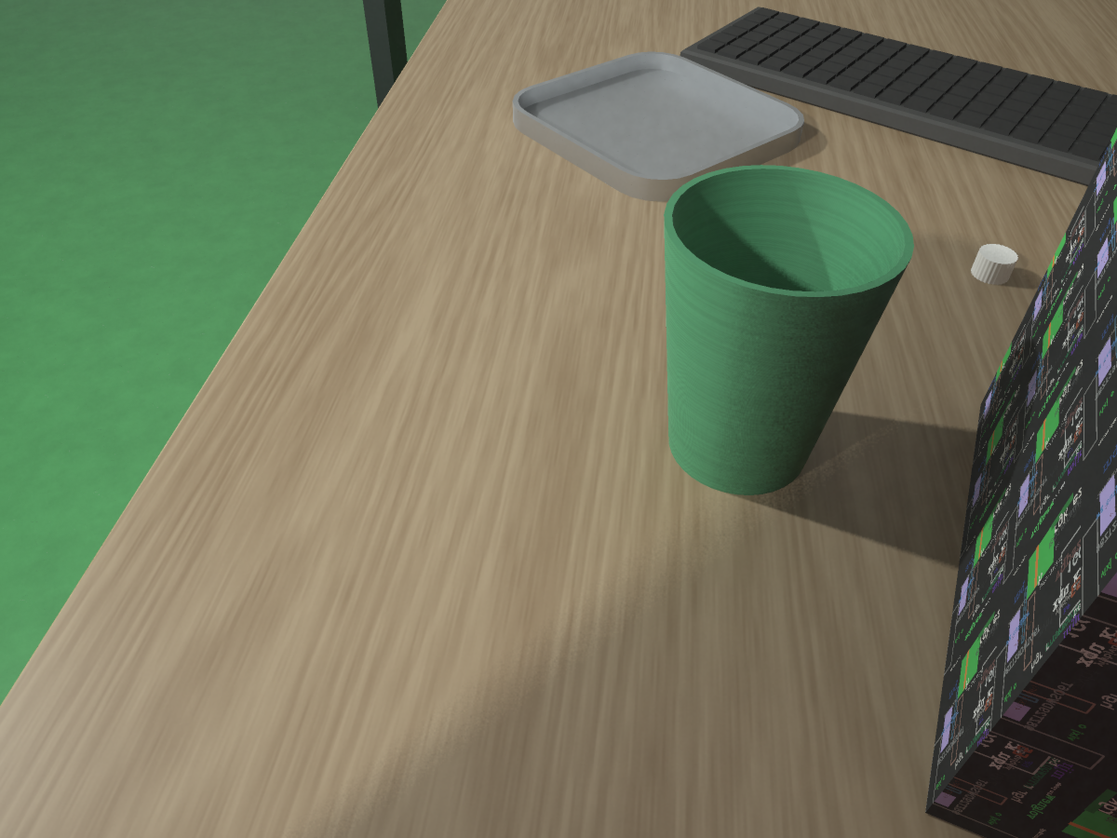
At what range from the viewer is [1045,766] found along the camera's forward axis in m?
0.228

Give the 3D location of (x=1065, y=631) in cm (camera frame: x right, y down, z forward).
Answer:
(11.7, 4.9, 19.7)

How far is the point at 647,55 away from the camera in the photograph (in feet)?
2.198

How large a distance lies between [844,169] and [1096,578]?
0.437 meters

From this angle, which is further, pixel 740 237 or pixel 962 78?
pixel 962 78

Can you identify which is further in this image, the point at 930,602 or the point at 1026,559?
the point at 930,602

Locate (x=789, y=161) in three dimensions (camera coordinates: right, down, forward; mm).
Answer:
(157, -175, 576)

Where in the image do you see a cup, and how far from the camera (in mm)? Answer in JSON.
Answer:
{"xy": [763, 340], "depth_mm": 292}

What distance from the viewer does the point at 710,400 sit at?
326mm

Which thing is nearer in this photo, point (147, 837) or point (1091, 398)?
point (1091, 398)

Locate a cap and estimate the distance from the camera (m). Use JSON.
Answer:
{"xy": [994, 263], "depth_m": 0.468}

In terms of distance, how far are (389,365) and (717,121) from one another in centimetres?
33.4

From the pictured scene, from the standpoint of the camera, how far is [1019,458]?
293mm

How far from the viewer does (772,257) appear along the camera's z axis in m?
0.357

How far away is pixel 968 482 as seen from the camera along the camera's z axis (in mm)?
369

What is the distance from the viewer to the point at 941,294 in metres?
0.468

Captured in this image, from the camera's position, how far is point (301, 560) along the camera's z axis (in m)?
0.336

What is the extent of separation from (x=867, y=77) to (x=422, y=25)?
8.318ft

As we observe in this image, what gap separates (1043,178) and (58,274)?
1855 millimetres
